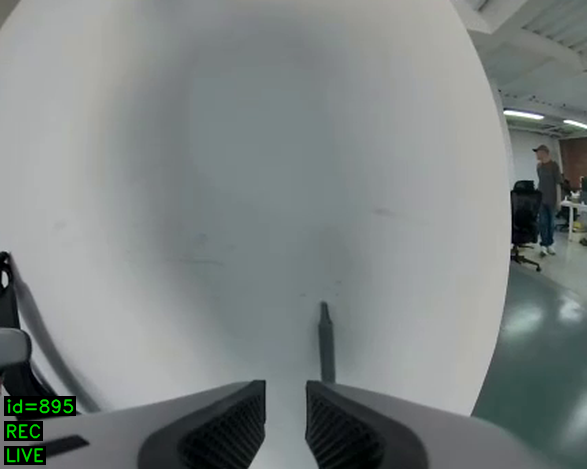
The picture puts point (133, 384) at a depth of 36 centimetres.
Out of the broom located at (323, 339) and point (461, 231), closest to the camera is point (461, 231).
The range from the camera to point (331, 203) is 23 centimetres.
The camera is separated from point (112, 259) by 30 centimetres.
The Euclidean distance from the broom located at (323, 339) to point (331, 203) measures 18 centimetres.
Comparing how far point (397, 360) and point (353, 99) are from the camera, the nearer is point (353, 99).
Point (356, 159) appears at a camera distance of 22 centimetres.
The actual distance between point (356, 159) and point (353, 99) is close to 7 centimetres.
